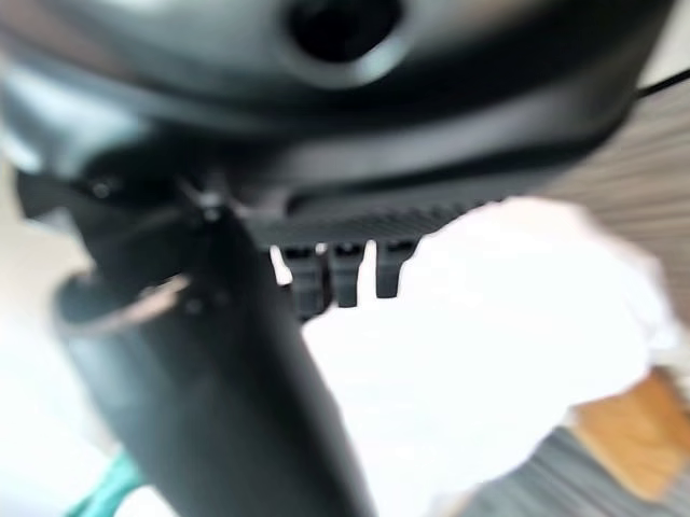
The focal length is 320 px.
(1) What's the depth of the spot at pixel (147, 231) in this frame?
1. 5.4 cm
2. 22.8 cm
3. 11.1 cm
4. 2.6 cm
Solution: 1
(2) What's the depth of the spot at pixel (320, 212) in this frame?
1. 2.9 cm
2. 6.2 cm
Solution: 2
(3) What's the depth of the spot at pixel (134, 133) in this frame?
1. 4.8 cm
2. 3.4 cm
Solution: 1
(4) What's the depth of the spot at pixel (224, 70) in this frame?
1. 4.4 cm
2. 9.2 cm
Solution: 1
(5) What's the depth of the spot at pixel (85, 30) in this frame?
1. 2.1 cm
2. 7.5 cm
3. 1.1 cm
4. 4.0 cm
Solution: 4
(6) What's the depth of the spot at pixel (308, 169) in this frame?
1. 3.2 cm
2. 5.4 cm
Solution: 2
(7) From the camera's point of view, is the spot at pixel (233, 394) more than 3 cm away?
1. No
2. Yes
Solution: 2
